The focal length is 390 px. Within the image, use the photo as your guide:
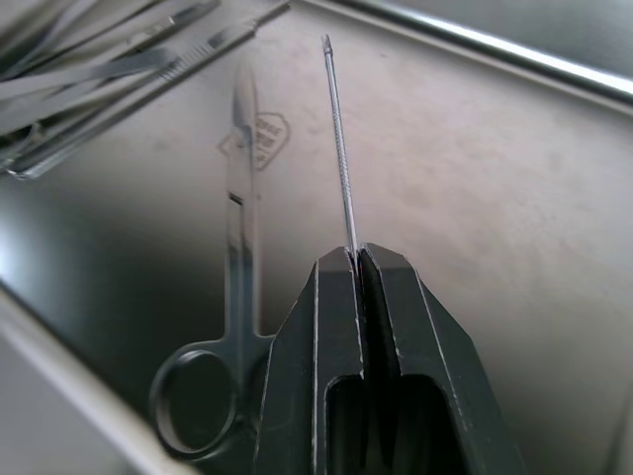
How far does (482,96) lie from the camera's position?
15.4 cm

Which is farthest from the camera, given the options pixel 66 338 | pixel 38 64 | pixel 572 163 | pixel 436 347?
pixel 38 64

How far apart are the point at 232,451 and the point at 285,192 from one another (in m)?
0.08

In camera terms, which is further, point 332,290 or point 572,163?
point 572,163

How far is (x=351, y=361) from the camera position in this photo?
0.06 meters

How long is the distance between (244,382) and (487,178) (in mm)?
104

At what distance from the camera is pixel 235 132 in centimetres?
14.9

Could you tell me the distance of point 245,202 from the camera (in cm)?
12.8

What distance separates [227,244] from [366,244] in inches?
1.84

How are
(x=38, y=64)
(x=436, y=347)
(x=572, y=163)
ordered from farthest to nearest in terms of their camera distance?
(x=38, y=64) > (x=572, y=163) > (x=436, y=347)

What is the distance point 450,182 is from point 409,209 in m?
0.02

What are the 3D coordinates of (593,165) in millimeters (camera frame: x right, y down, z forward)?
(99, -24, 136)

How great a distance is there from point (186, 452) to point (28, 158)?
136 millimetres

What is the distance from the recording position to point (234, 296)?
106mm

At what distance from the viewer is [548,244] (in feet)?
0.40

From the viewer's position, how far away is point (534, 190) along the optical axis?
13.3cm

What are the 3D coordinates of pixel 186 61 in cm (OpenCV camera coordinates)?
(-6.0, -7.8, 17.6)

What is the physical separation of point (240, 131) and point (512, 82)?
0.11m

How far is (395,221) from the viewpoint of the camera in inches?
5.00

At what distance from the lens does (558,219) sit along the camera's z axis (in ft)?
0.42

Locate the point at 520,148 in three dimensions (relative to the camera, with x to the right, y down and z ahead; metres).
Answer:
(0.075, -0.031, 0.142)

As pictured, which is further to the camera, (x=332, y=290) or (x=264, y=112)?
(x=264, y=112)
